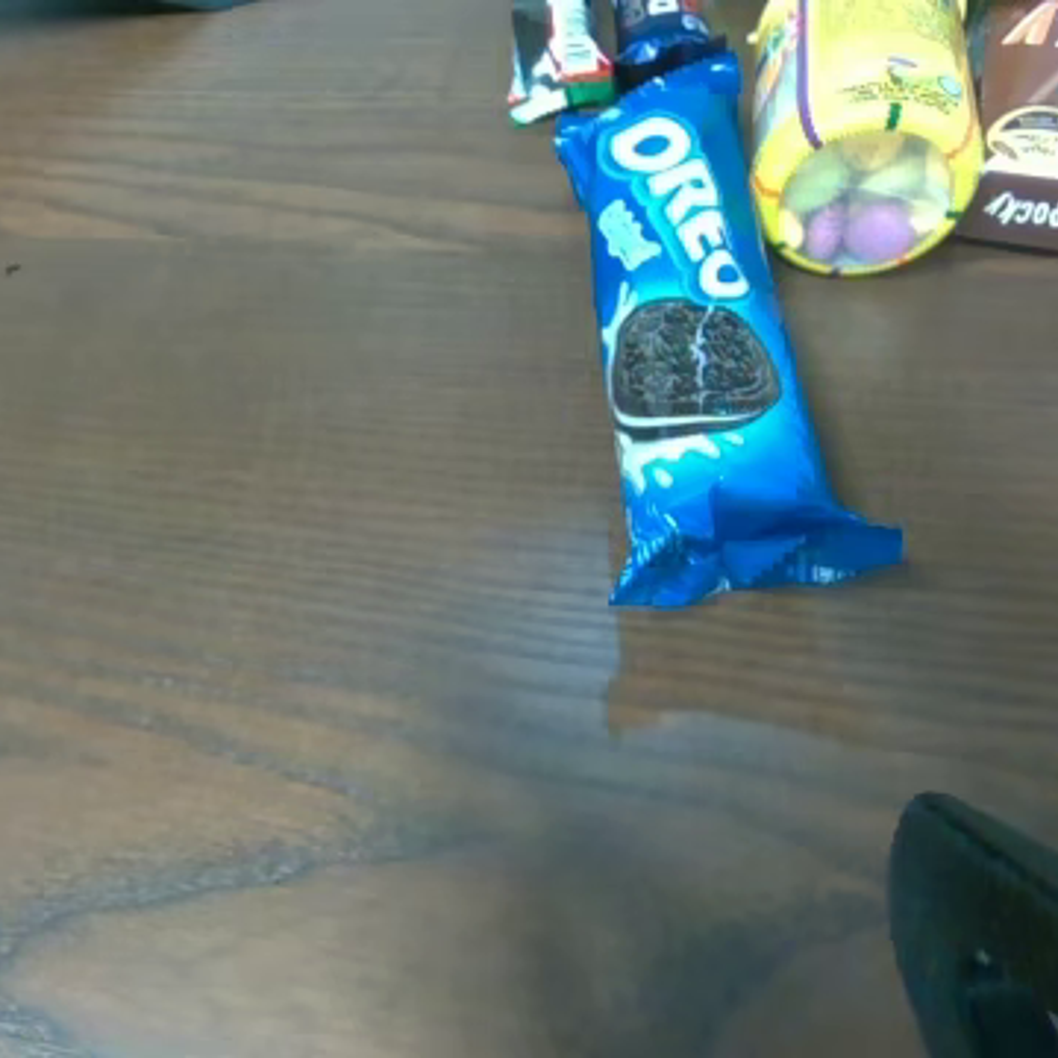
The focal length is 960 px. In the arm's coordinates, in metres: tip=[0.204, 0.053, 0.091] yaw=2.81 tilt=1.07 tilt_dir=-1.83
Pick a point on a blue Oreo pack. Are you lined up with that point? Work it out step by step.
Blue Oreo pack: at (745, 524)
Spot straight below the gripper: (490, 1035)
Error right in the image ≈ 0.059 m
Error up in the image ≈ 0.089 m
Image right, in the arm's axes = (cos(yaw), sin(yaw)) = (cos(2.81), sin(2.81)) = (-0.946, 0.326)
Image up, in the arm's axes = (-sin(yaw), cos(yaw)) = (-0.326, -0.946)
Move = error right × image right + error up × image up = 0.059 × (-0.946, 0.326) + 0.089 × (-0.326, -0.946) = (-0.085, -0.065) m
Target = tip + move = (0.204, 0.053) + (-0.085, -0.065) = (0.119, -0.012) m
Length of the move = √((-0.085)² + (-0.065)²) = 0.107 m
Lined up (within 0.02 m)? 0.107 ≥ 0.02, so no
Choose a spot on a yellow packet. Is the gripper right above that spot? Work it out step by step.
Yellow packet: at (868, 130)
Spot straight below the gripper: (490, 1035)
Error right in the image ≈ 0.105 m
Error up in the image ≈ 0.189 m
Image right, in the arm's axes = (cos(yaw), sin(yaw)) = (cos(2.81), sin(2.81)) = (-0.946, 0.326)
Image up, in the arm's axes = (-sin(yaw), cos(yaw)) = (-0.326, -0.946)
Move = error right × image right + error up × image up = 0.105 × (-0.946, 0.326) + 0.189 × (-0.326, -0.946) = (-0.161, -0.145) m
Target = tip + move = (0.204, 0.053) + (-0.161, -0.145) = (0.043, -0.092) m
Length of the move = √((-0.161)² + (-0.145)²) = 0.217 m
Lined up (within 0.02 m)? 0.217 ≥ 0.02, so no
